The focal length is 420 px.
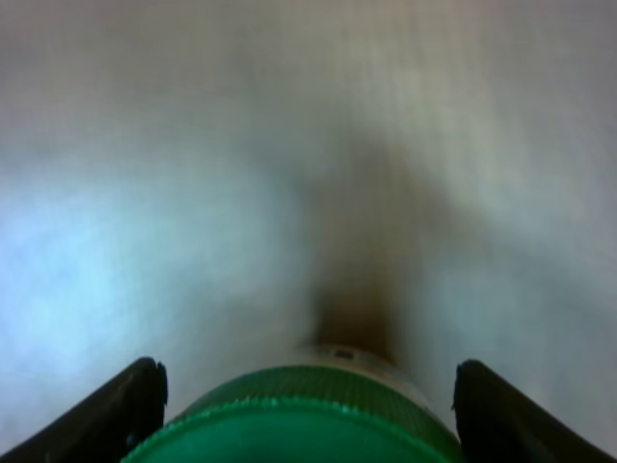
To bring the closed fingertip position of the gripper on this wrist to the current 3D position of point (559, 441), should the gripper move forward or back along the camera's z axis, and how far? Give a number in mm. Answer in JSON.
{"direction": "back", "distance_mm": 36}

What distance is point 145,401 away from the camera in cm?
8.4

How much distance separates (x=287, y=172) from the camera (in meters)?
0.147

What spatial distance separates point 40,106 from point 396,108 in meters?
0.131

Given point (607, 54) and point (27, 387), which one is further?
point (27, 387)

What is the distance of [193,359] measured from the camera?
15.3 cm

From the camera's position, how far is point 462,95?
0.459 feet

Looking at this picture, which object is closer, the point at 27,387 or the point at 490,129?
the point at 490,129

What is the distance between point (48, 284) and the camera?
15.8 cm

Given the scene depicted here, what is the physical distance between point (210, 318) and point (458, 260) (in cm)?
9.0

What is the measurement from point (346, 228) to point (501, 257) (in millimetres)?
54

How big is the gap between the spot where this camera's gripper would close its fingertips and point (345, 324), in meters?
0.053

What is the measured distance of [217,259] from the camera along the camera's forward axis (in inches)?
5.93

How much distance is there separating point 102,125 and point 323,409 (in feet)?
0.435

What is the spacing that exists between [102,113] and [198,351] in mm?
94

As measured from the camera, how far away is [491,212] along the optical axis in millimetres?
140

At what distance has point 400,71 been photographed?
14.2 cm

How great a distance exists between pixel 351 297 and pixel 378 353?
0.022 metres

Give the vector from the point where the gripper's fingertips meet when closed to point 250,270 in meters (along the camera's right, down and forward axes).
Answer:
(-0.023, -0.020, 0.055)

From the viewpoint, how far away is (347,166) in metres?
0.145

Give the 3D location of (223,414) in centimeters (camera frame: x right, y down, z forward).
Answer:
(-1.5, 3.1, 7.2)

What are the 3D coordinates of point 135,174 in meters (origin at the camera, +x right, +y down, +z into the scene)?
(-0.063, -0.021, 0.153)

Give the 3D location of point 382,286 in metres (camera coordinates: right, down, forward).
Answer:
(0.026, 0.019, 0.145)

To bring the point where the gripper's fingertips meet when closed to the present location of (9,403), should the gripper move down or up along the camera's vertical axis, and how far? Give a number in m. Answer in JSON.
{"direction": "down", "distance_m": 0.031}
